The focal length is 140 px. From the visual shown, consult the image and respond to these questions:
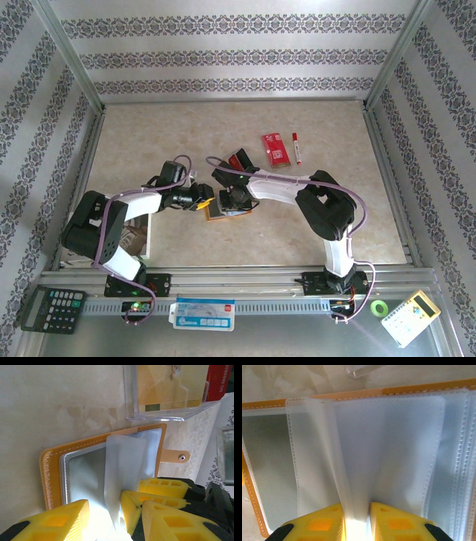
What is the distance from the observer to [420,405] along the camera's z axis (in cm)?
6.7

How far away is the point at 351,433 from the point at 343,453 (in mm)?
12

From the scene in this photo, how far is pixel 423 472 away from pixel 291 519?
9.9 cm

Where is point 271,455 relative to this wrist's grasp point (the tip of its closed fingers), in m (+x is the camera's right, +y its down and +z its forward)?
(-0.059, -0.035, 0.002)

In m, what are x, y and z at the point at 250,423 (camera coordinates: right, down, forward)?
(-0.069, -0.020, 0.091)

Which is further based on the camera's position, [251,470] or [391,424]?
[251,470]

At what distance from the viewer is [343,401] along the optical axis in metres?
0.075

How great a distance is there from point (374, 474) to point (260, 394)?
0.086m

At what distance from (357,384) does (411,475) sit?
56 millimetres

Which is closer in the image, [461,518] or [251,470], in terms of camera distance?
[461,518]

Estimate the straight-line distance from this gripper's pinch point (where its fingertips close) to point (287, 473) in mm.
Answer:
54

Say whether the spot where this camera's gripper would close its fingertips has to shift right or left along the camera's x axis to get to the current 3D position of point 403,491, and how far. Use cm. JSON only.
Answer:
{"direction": "right", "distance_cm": 2.5}

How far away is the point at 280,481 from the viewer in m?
0.099

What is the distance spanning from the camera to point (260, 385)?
88mm

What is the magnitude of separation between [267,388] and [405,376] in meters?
0.081

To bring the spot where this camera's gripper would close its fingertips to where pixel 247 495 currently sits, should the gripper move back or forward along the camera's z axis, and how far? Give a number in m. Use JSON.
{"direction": "forward", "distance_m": 0.027}

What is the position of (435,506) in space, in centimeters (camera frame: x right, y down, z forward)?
(4.4, 3.0, 8.2)

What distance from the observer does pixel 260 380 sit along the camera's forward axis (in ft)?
0.285

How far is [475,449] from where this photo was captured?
2.70 inches

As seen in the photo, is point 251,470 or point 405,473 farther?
point 251,470

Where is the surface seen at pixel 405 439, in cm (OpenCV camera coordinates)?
(2.4, -0.8, 7.4)

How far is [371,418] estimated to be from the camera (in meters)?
0.073

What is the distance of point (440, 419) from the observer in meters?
0.068

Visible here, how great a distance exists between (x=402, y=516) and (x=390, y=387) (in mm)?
64

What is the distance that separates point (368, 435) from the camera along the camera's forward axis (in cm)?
7.6
